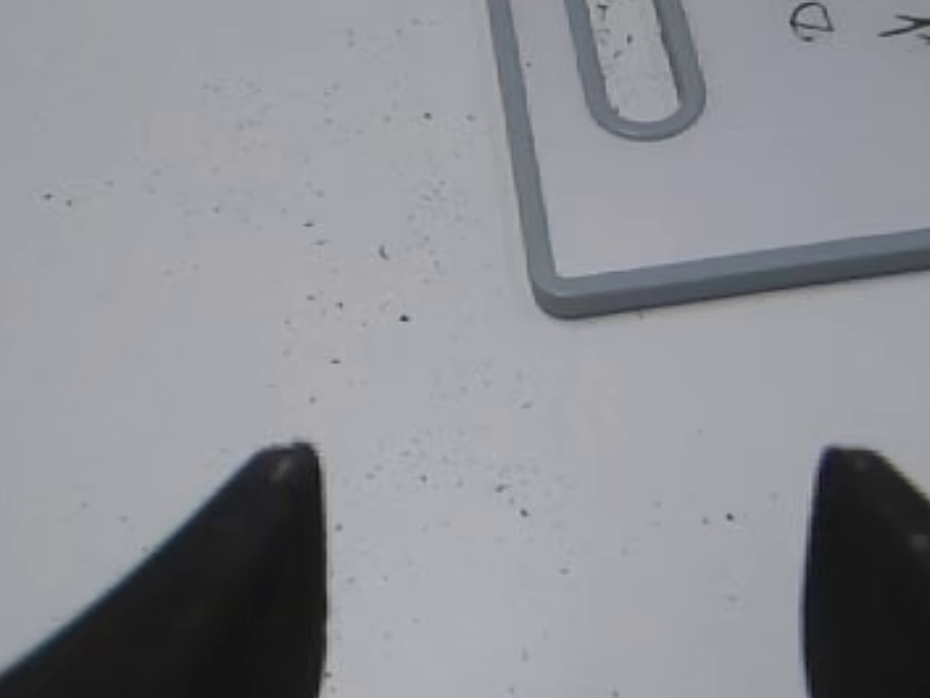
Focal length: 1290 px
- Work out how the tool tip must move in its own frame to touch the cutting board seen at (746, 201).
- 60 mm to the right; 68 mm down; 277 mm forward
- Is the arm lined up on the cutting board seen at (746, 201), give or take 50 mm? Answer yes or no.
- no
